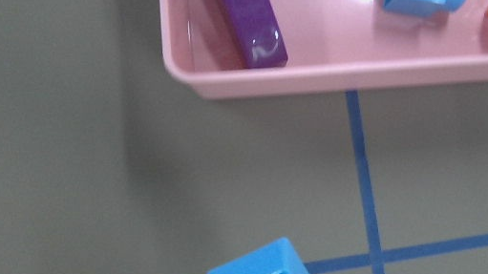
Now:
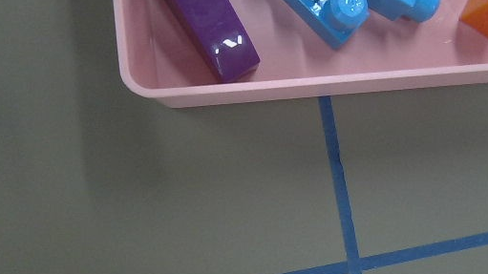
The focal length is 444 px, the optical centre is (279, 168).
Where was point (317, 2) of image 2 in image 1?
moved
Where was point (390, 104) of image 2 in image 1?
[415, 99]
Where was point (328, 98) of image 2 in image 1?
[355, 93]
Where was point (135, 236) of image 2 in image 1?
[168, 221]
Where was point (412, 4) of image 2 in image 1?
[437, 1]
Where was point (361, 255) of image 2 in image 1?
[383, 248]
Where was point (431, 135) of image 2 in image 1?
[455, 129]
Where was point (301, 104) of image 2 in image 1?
[327, 99]
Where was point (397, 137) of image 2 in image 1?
[422, 131]
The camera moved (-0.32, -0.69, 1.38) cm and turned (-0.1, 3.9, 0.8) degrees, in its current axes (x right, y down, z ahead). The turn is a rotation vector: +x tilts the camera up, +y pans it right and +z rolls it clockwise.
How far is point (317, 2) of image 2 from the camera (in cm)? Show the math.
In image 1: it moved, so can't triangulate
Depth by eye ≈ 31.5 cm
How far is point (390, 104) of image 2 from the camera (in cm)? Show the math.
In image 1: (415, 99)
Lens distortion: small
Corrected for the turn = (415, 99) rotated by (0.1, -3.9, -0.8) degrees = (382, 98)
Parallax in x = 382 − 390 = -8 px, too small to triangulate
Depth by eye ≈ 34.9 cm
